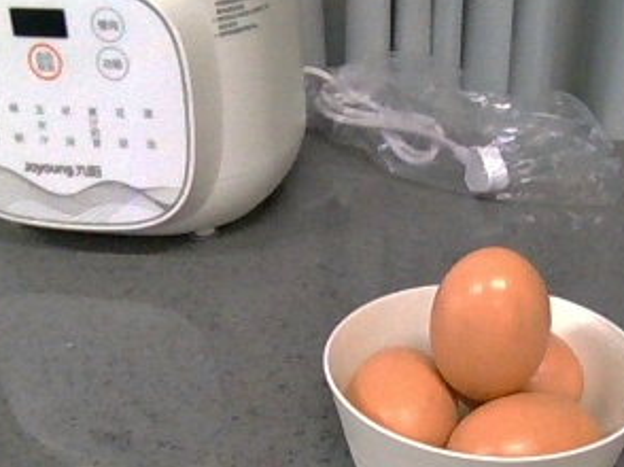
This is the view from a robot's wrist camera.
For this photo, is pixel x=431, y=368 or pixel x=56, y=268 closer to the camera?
pixel x=431, y=368
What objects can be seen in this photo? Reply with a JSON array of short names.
["rice cooker", "bowl", "eggs", "power cord", "clear plastic bag", "countertop"]
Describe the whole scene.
A white bowl holding several brown eggs sits on a dark grey countertop. Behind it to the left is a white kitchen appliance with a control panel, which looks like a rice cooker. A white power cord in a clear plastic bag lies further back.
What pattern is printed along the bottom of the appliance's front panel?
Grey and white waves
